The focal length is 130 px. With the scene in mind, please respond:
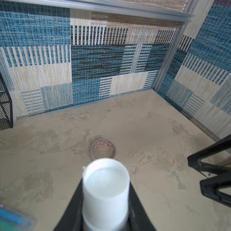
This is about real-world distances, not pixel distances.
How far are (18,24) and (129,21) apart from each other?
0.398m

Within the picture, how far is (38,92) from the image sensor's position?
0.497 m

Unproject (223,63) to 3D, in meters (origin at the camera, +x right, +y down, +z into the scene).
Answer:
(0.460, -0.209, 0.589)

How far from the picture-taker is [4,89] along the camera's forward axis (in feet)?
1.287

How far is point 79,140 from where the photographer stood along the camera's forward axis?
48.0 cm

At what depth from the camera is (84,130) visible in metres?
0.515

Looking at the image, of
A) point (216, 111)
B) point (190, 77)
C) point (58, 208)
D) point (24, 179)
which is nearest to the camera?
point (58, 208)

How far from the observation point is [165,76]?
83.2 cm

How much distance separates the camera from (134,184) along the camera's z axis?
41.6 cm

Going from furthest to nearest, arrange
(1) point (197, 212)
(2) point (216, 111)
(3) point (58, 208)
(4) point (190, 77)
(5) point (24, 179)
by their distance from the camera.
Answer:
(4) point (190, 77)
(2) point (216, 111)
(1) point (197, 212)
(5) point (24, 179)
(3) point (58, 208)

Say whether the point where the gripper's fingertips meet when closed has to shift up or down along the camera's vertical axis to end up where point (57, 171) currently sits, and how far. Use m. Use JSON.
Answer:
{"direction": "down", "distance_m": 0.113}

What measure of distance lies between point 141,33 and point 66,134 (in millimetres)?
530

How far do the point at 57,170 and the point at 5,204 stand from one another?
13.7 cm

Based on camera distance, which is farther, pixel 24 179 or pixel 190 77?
pixel 190 77

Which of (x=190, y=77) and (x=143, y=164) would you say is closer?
(x=143, y=164)

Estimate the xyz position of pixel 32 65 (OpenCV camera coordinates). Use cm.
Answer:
(-29.3, -16.3, 42.9)

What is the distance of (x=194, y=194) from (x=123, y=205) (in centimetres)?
49.1

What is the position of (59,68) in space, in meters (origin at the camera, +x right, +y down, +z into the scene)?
(-0.222, -0.172, 0.487)

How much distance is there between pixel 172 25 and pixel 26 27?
0.653 metres

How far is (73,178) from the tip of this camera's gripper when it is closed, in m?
0.340

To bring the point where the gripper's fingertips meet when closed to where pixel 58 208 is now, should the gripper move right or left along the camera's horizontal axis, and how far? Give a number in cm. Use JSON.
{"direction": "left", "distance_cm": 14.1}

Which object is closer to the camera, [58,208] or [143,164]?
[58,208]

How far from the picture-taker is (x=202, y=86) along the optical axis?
67.6 cm

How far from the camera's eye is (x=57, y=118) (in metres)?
0.529

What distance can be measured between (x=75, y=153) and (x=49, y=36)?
0.376 m

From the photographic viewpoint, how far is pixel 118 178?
0.064 meters

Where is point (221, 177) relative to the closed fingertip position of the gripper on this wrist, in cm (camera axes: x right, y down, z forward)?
(11.5, 1.0, 4.7)
